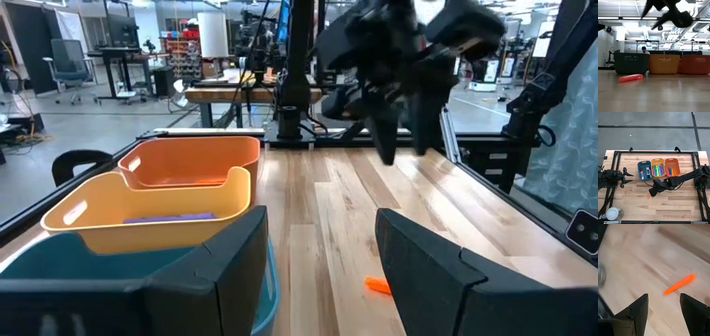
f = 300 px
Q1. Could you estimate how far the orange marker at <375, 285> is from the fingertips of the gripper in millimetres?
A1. About 253 millimetres

